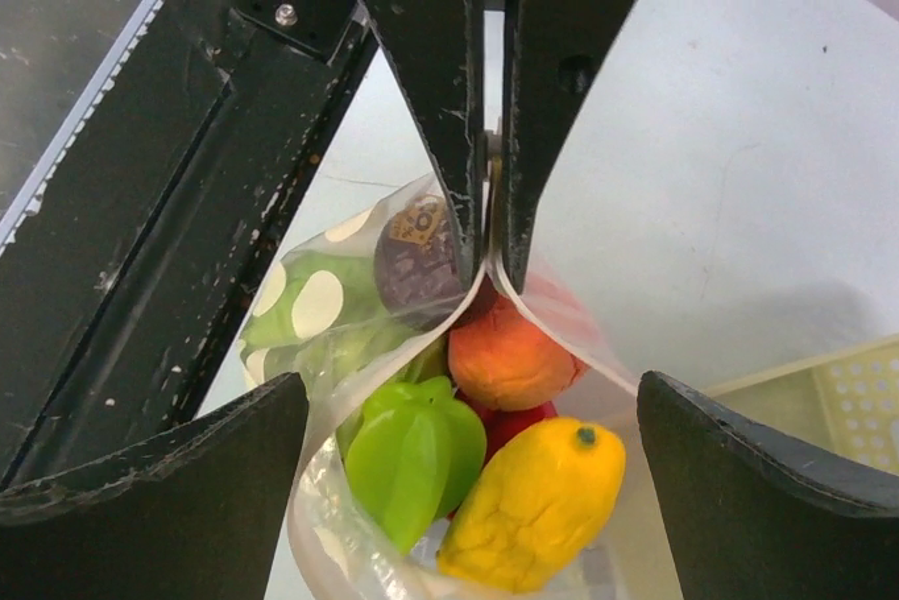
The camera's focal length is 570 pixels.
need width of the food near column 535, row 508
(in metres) 0.046
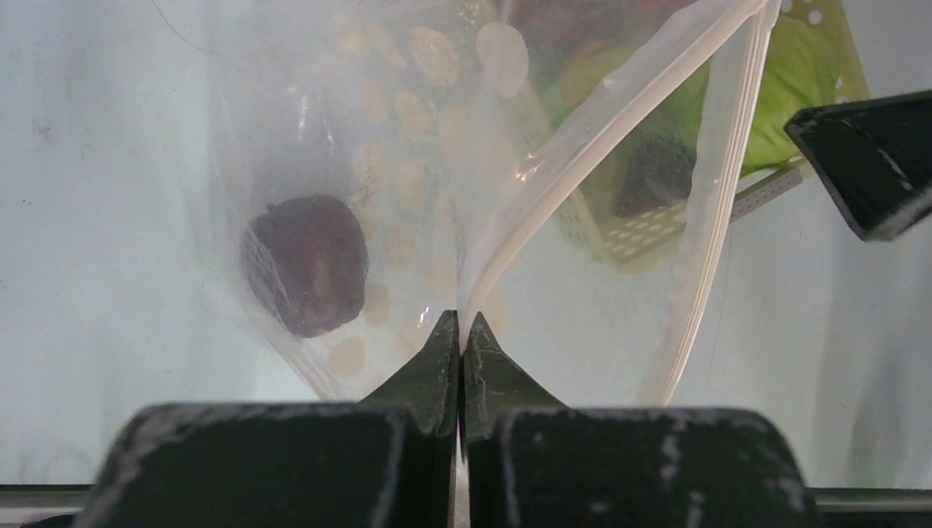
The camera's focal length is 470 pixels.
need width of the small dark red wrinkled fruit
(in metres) 0.083
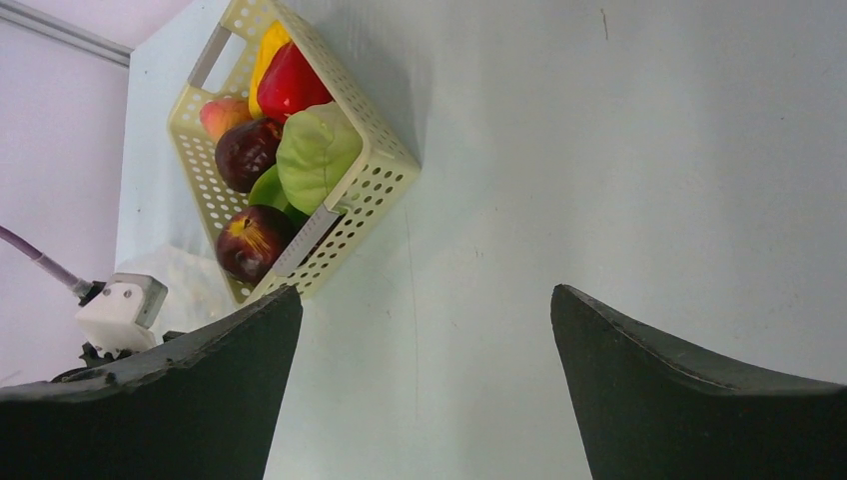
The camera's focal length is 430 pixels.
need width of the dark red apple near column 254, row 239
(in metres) 0.072
